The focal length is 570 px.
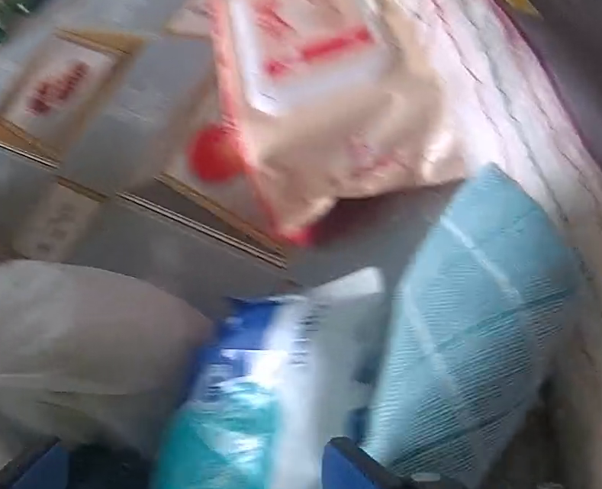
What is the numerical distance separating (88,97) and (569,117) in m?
0.356

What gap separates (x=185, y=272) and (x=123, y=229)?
2.42 inches

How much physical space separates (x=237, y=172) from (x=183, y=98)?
0.087 metres

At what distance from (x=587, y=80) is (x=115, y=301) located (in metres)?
0.242

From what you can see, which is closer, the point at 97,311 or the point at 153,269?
the point at 97,311

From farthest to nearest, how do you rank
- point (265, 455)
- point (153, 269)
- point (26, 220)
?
1. point (26, 220)
2. point (153, 269)
3. point (265, 455)

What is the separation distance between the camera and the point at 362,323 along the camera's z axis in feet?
0.706

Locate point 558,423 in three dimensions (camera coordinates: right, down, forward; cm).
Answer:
(10.0, 6.3, 19.4)

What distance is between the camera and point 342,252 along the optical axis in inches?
11.43

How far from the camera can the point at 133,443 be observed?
23.5 cm

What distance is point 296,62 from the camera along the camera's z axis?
0.288 metres

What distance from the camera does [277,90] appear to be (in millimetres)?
285

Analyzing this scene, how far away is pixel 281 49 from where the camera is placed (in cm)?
29.7

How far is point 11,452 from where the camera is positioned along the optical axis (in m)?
0.212

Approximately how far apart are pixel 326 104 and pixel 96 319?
14.9 cm

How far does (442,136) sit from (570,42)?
0.080 metres

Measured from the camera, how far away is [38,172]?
0.405 m

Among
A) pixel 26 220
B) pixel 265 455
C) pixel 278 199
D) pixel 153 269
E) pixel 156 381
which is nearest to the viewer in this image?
pixel 265 455

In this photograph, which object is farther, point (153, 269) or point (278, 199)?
point (153, 269)

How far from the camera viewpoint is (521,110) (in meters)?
0.225

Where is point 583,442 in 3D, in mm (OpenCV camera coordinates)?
(104, 65, 178)

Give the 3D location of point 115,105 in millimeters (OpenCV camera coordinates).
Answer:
(-136, -108, 408)

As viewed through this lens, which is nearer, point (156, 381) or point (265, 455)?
point (265, 455)
